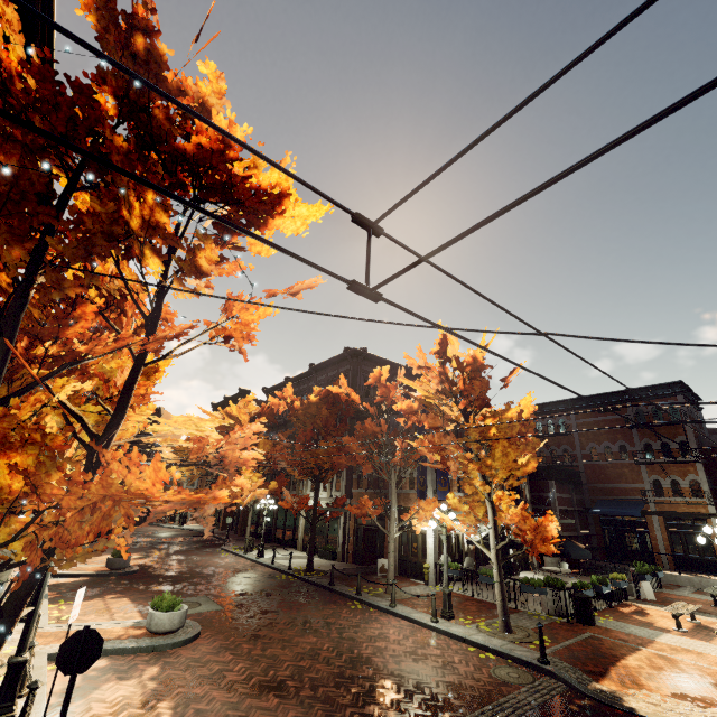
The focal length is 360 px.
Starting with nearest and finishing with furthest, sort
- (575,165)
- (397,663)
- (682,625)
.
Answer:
(575,165) → (397,663) → (682,625)

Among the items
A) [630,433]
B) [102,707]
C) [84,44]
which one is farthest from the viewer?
[630,433]

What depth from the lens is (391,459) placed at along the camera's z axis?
1661cm

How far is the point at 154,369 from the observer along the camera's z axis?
10062mm

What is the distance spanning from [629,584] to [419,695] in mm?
15711

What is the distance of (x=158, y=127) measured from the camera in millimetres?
5727

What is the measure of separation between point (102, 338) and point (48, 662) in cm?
833

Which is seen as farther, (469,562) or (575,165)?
(469,562)

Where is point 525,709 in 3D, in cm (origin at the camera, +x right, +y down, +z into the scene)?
(342, 716, 731)

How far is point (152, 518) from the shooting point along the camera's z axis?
159 inches

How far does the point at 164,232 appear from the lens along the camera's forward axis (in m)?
5.04

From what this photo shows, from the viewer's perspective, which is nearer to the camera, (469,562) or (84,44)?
(84,44)

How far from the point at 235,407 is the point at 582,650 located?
901 inches

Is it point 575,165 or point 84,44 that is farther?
point 84,44

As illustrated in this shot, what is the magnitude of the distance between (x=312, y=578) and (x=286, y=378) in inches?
783

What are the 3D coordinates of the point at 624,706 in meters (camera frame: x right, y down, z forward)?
(5.60, 7.32, 7.55)

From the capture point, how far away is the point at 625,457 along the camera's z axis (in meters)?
26.6

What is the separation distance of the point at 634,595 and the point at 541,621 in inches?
327

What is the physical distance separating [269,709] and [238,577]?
40.1ft

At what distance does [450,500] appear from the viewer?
13.5 m

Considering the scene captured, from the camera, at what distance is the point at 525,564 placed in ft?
75.2

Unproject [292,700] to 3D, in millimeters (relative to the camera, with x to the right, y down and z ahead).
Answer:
(-1319, 6888, 7215)

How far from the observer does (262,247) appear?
838 cm
